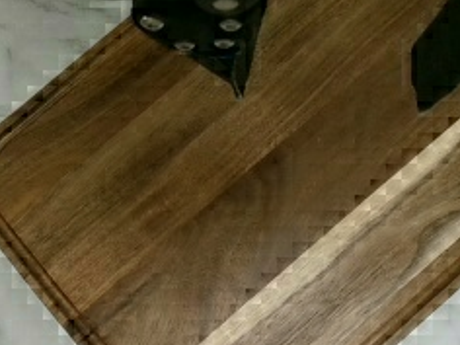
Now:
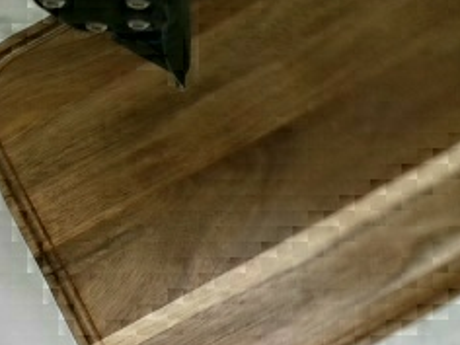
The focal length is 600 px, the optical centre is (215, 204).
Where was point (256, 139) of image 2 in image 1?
[249, 169]
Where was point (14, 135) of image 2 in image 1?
[21, 215]
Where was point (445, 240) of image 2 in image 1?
[447, 225]
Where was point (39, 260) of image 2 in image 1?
[69, 329]
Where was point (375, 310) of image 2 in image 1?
[398, 304]
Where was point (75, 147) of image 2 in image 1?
[80, 214]
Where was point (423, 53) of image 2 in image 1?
[387, 55]
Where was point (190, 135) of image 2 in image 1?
[186, 179]
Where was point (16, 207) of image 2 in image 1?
[37, 284]
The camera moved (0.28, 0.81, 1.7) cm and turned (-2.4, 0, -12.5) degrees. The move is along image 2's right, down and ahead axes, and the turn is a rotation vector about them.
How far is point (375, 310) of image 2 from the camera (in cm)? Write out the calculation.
In image 1: (398, 304)
Lens distortion: small
Without the rotation = (398, 304) rotated by (2.4, 0, 12.5) degrees = (374, 315)
Disparity in y = 315 - 310 = 5 px, too small to triangulate
Depth ≈ 42.2 cm
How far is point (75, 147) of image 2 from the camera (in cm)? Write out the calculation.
In image 1: (80, 214)
Lens distortion: small
Without the rotation = (80, 214) rotated by (2.4, 0, 12.5) degrees = (84, 160)
Disparity in y = 160 - 147 = 13 px
Pixels from centre = 160 - 204 = -44 px
Depth = (focal length * move down - pixels from centre * move ahead) / disparity = (600 * 0.81 - (-44) * 1.7) / 13 = (486 - (-74.8)) / 13 = 560.8 / 13 = 43.1 cm
